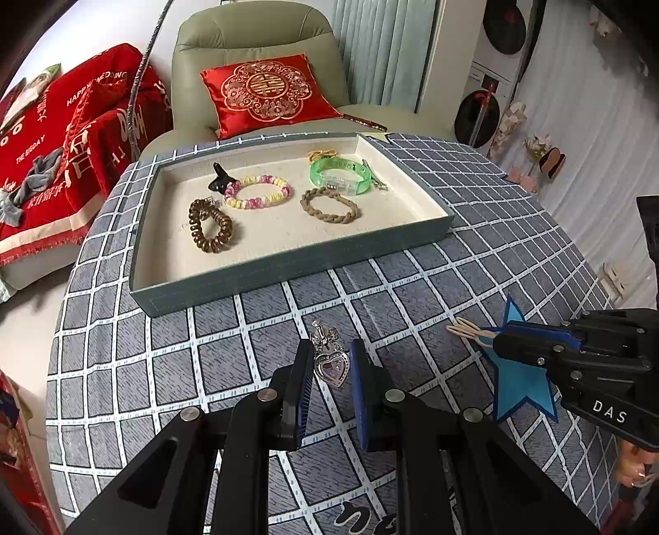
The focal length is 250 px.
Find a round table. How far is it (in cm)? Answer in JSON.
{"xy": [412, 288], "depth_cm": 20.7}
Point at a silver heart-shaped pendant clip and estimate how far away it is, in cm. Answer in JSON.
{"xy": [331, 362], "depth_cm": 12.8}
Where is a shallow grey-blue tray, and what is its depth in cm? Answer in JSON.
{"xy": [288, 263], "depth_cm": 18.1}
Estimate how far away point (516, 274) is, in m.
0.236
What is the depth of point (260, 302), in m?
0.185
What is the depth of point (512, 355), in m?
0.128
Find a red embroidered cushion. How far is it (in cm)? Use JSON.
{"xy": [268, 93], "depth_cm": 64.3}
